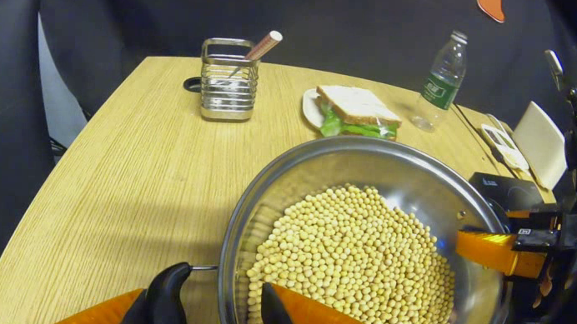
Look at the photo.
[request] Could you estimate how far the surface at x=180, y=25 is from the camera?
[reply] 56.2 centimeters.
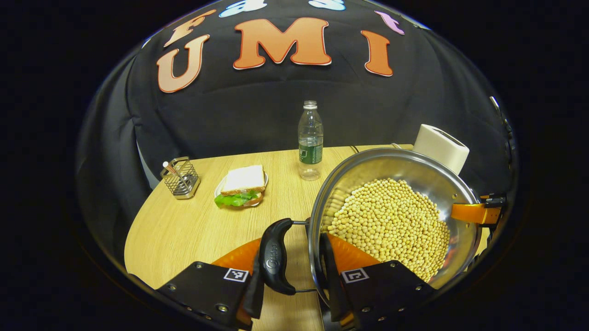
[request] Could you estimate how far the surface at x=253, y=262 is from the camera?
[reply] 8.1 centimeters.
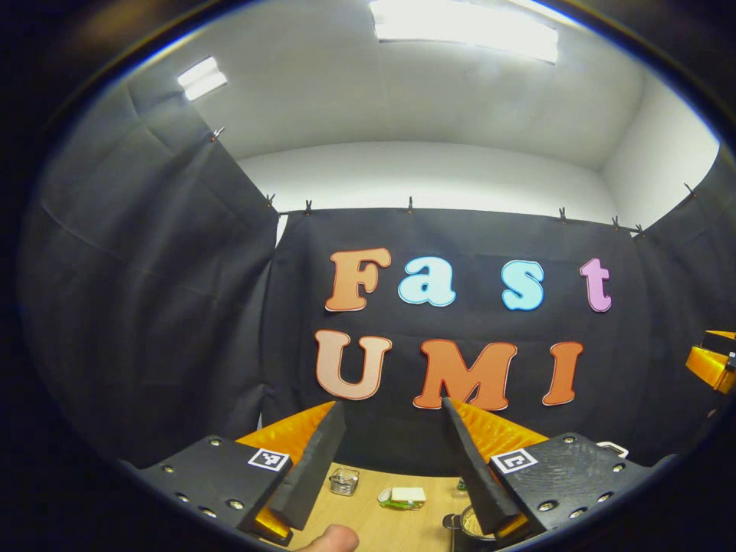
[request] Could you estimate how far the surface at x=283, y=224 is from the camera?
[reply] 131.3 centimeters.
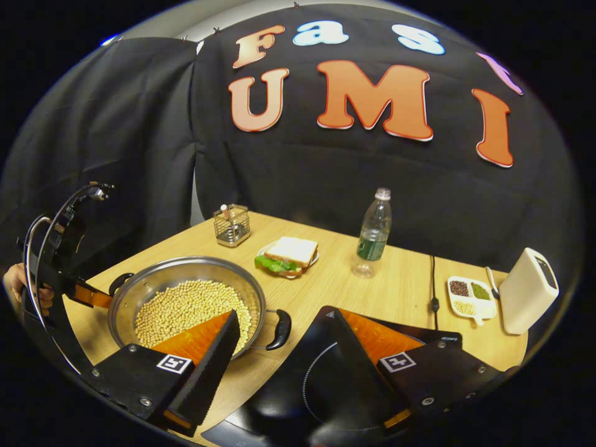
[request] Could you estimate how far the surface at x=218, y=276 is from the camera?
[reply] 34.3 centimeters.
